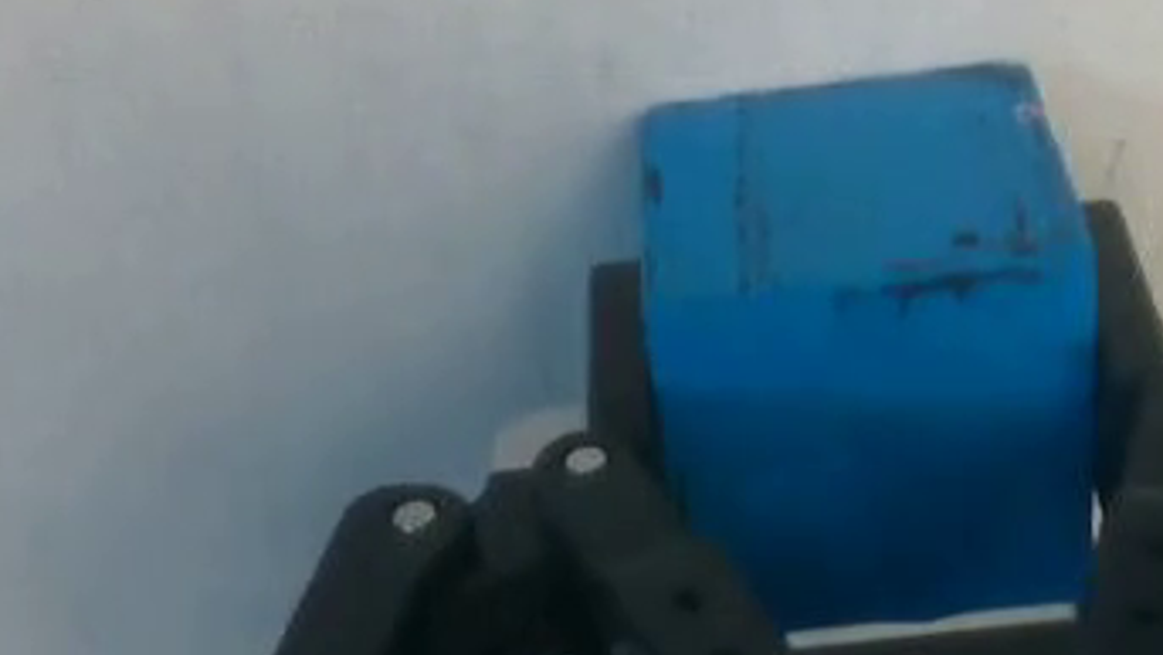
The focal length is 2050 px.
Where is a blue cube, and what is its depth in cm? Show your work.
Location: (856, 242)
Endpoints: (652, 381), (1096, 326)
Apparent size = sqrt((1096 - 652)^2 + (381 - 326)^2) = 447 px
Actual size: about 4.8 cm
Distance from the camera = focal length * actual size / apparent size = 2050 * 4.8 / 447 = 22.0 cm
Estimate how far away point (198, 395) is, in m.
0.293
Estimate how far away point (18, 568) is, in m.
0.312
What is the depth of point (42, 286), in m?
0.283
